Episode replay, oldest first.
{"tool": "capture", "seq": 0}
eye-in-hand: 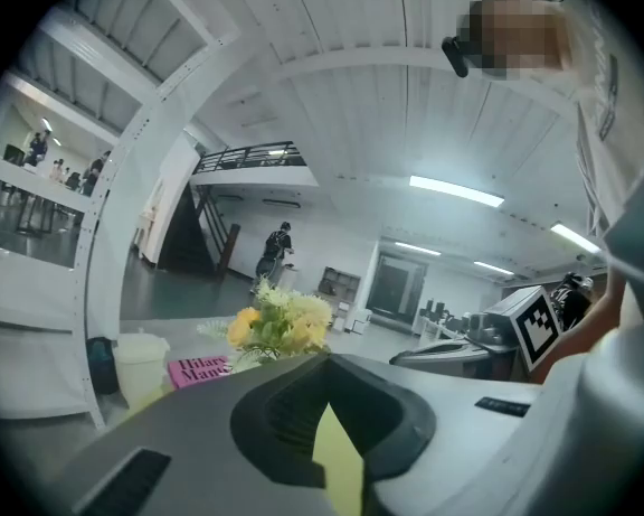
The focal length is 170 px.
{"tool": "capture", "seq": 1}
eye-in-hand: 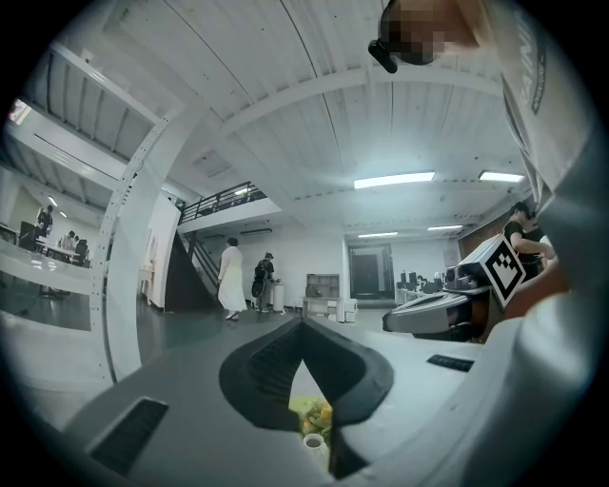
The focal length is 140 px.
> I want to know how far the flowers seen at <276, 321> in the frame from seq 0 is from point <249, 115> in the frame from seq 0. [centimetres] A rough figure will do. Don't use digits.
Seven hundred ninety-five centimetres.
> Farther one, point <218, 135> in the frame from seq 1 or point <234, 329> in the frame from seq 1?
Point <234, 329> in the frame from seq 1.
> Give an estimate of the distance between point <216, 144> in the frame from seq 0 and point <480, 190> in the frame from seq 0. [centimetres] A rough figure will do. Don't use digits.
Nine hundred one centimetres.
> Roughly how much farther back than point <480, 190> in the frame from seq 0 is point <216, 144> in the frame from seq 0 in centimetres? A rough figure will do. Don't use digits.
Four hundred twenty-three centimetres.
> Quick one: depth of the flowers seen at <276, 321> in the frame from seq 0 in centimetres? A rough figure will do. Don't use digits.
Twenty-three centimetres.
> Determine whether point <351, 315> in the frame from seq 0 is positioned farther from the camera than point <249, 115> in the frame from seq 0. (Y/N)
N.
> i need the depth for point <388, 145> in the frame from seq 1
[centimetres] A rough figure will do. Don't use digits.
One hundred sixty-one centimetres.
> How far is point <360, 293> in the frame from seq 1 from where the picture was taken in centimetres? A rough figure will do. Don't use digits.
Five hundred eighty-seven centimetres.
